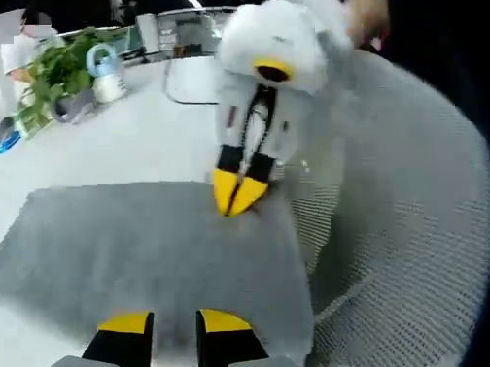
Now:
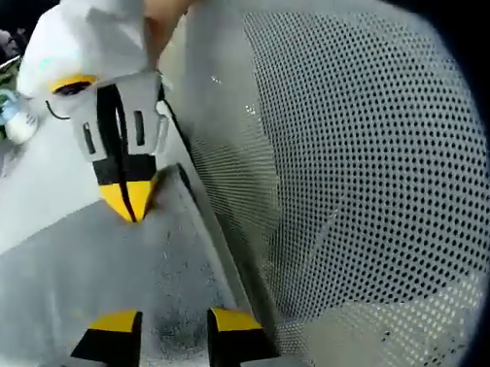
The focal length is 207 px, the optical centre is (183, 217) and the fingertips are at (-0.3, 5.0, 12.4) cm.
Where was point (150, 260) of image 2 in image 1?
[231, 259]
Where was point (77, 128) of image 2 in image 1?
[223, 107]
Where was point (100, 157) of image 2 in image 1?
[232, 144]
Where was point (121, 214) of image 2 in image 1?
[219, 202]
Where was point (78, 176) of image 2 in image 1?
[166, 153]
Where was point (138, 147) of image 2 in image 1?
[272, 151]
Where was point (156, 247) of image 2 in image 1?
[242, 248]
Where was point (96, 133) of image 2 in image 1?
[240, 121]
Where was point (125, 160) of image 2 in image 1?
[253, 157]
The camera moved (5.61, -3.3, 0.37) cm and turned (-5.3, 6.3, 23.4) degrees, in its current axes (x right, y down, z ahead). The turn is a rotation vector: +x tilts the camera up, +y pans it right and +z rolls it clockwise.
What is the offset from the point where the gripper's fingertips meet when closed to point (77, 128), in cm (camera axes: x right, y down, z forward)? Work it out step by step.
In image 1: (223, 107)
Lens distortion: too large to triangulate
Estimated depth ~ 14.0 cm
Right of the camera ~ -8.6 cm
Down from the camera ~ -7.2 cm
Offset = (right, down, depth) - fingertips = (-8.6, -7.2, 14.0) - (-0.3, 5.0, 12.4) = (-8.3, -12.2, 1.6) cm
Between the fingers? no
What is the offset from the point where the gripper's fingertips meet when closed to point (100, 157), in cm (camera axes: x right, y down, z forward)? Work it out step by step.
In image 1: (232, 144)
Lens distortion: too large to triangulate
Estimated depth ~ 15.3 cm
Right of the camera ~ -6.7 cm
Down from the camera ~ -4.9 cm
Offset = (right, down, depth) - fingertips = (-6.7, -4.9, 15.3) - (-0.3, 5.0, 12.4) = (-6.4, -9.9, 2.9) cm
Between the fingers? no
